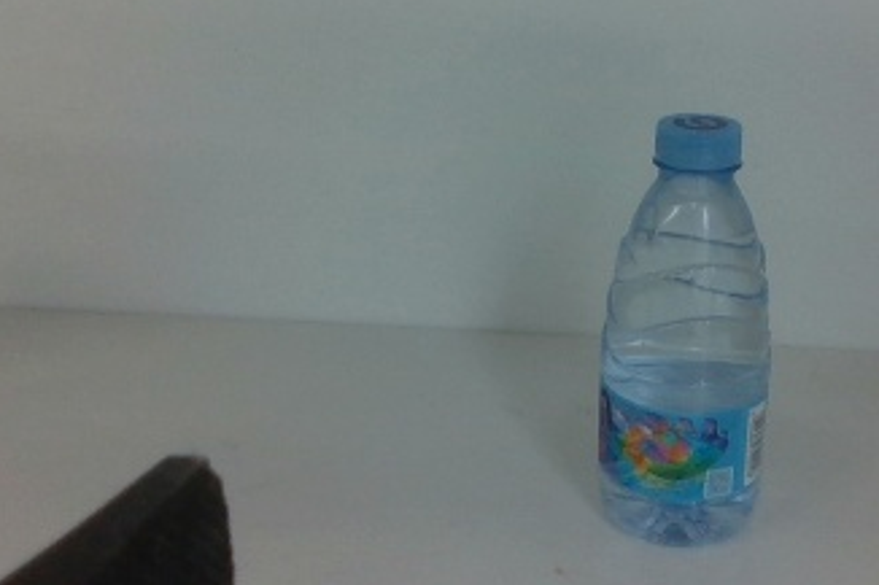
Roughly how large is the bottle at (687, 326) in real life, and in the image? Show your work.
Physical span ≈ 16.9 cm
Opposite edges: (677, 544), (697, 115)
Span in the image = √((697 − 677)² + (544 − 115)²) = 429 px
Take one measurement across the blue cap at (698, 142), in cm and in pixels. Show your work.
Physical span ≈ 3.0 cm
Opposite edges: (656, 142), (740, 142)
Span in the image = 740 − 656 = 84 px
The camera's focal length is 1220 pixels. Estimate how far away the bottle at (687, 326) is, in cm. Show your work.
Depth = focal length × physical span / span in the image = 1220 × 16.9 / 429 = 48.1 cm
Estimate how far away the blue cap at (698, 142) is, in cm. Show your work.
Depth = focal length × physical span / span in the image = 1220 × 3.0 / 84 = 43.6 cm
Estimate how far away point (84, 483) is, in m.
0.518
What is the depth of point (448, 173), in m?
0.656
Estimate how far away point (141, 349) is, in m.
0.645
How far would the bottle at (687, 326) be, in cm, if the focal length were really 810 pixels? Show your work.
Depth = focal length × physical span / span in the image = 810 × 16.9 / 429 = 31.9 cm
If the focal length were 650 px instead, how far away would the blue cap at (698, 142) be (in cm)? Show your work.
Depth = focal length × physical span / span in the image = 650 × 3.0 / 84 = 23.2 cm
